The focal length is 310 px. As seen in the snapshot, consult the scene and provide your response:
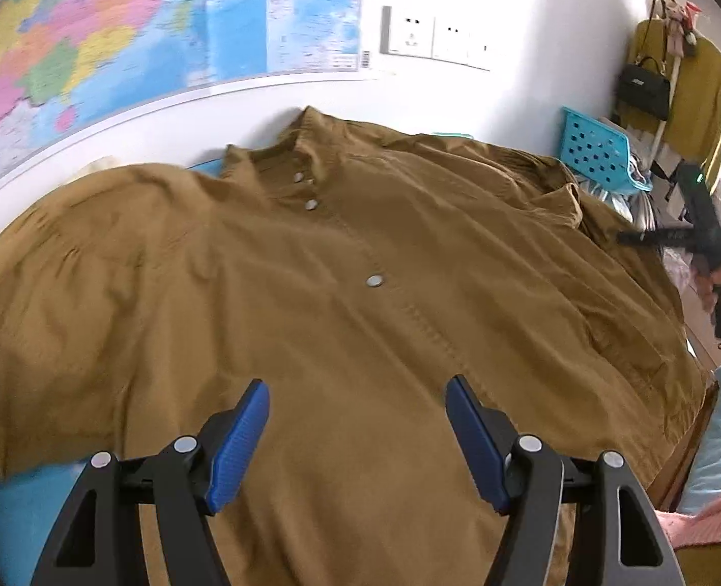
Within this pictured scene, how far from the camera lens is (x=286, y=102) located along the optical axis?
14.07 inches

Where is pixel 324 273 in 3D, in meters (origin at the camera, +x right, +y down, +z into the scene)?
(-0.030, -0.016, 0.258)

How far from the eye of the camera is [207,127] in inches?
12.90

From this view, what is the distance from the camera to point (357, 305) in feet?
0.781

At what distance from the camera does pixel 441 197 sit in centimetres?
29.5

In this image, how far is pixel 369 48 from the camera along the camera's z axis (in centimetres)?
34.9

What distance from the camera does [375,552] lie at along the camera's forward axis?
4.53 inches

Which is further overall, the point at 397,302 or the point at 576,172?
the point at 576,172

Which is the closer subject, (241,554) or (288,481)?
(241,554)

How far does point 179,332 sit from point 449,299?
199 millimetres

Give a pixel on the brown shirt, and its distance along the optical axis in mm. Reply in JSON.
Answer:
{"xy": [355, 283], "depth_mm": 250}

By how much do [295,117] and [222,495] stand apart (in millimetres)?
434

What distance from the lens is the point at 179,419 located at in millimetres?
156

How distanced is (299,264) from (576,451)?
0.249 meters

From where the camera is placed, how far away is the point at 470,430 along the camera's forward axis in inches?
3.33

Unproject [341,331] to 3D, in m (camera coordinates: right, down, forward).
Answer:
(-0.014, 0.027, 0.223)

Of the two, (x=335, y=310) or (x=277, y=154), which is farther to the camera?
(x=277, y=154)

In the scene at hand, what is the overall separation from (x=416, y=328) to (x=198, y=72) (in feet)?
1.228

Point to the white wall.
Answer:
[534, 28]
